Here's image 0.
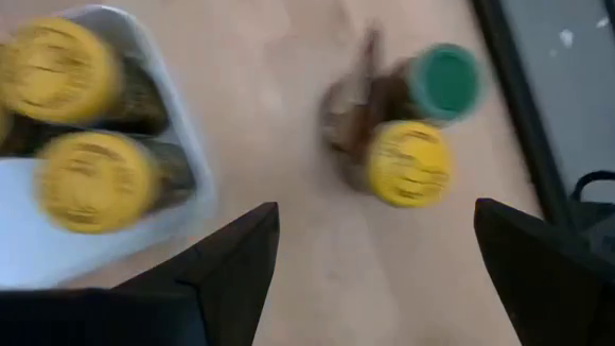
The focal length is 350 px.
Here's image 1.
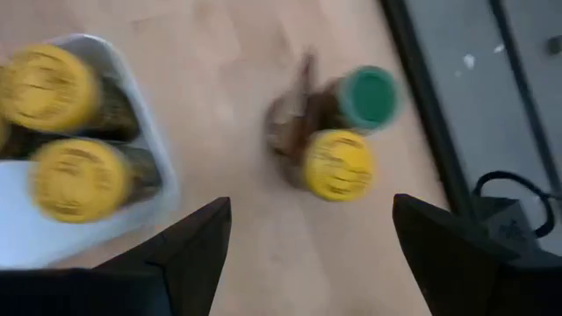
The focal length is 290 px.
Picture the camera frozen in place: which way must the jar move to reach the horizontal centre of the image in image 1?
right
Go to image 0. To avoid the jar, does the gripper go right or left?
right
